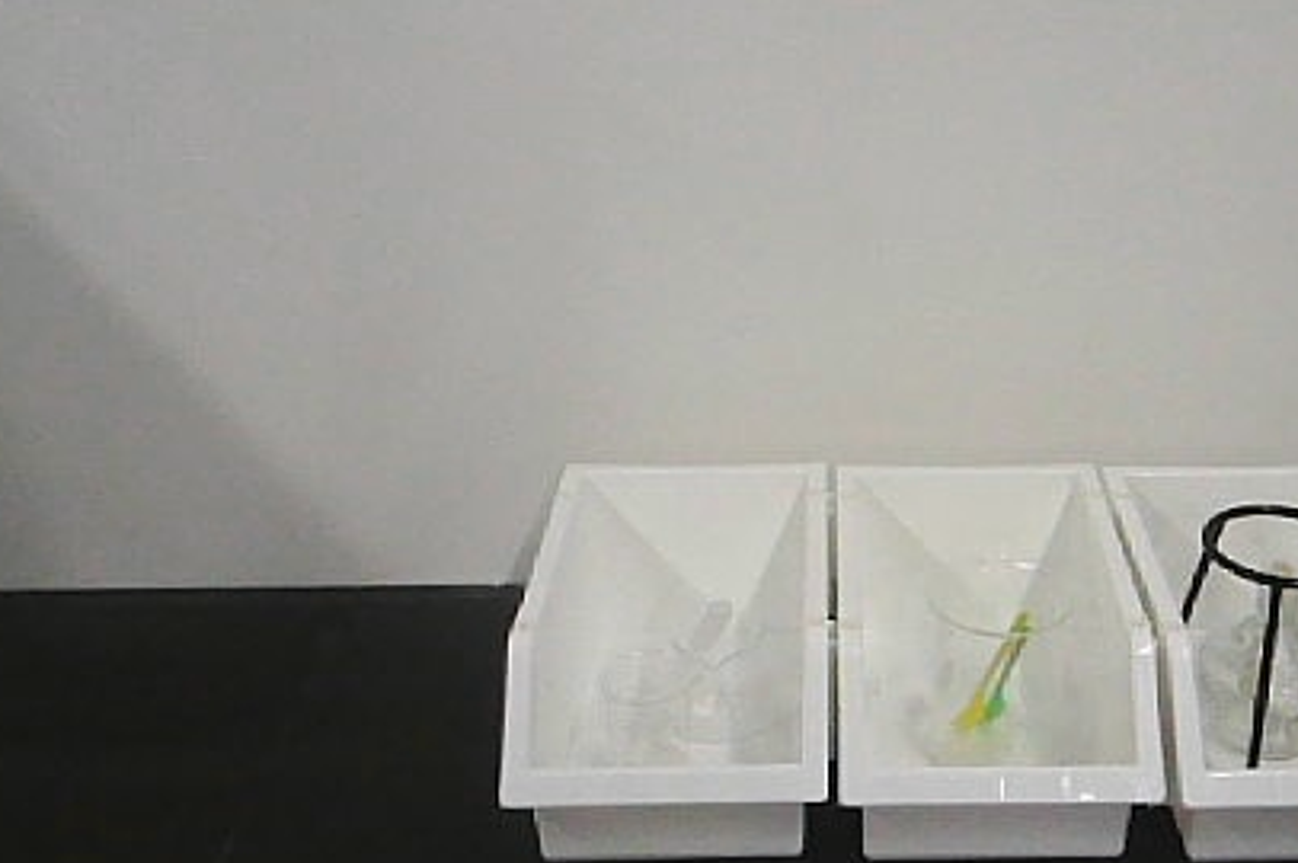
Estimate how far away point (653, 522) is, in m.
0.928
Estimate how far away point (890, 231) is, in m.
0.931
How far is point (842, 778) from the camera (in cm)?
74.6
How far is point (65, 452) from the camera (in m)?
0.978
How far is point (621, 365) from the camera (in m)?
0.961
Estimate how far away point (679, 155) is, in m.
0.908
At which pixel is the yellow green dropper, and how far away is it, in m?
(986, 707), 0.860 m
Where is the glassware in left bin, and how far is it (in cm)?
(682, 704), 88.0 cm
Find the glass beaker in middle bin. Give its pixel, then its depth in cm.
(986, 634), 94.1 cm
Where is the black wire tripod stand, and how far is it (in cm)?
(1213, 560), 92.7 cm
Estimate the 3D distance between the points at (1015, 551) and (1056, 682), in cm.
8.9
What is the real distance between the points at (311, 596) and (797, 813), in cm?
42.0
